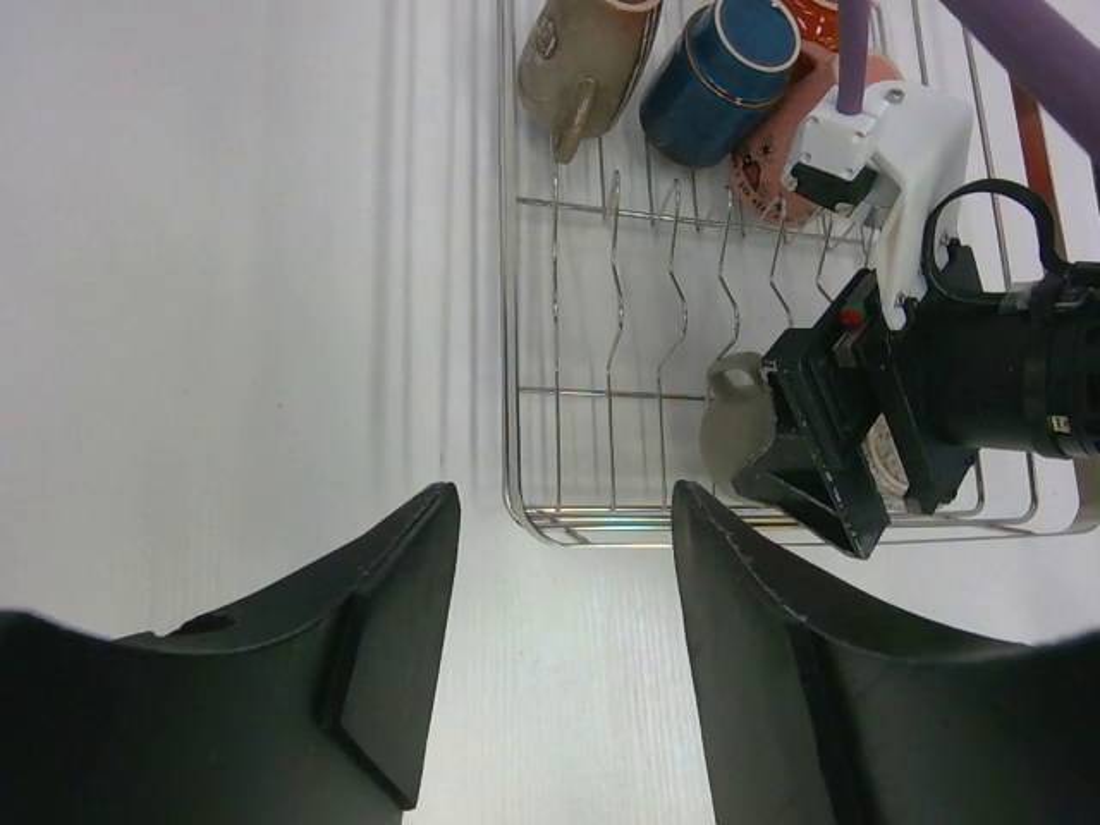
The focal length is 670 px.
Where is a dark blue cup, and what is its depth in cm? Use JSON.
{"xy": [719, 78], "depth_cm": 34.2}
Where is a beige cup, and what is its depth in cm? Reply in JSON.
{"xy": [576, 50], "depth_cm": 33.2}
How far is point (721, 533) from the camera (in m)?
0.11
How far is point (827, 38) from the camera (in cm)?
39.1
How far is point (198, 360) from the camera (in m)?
0.33
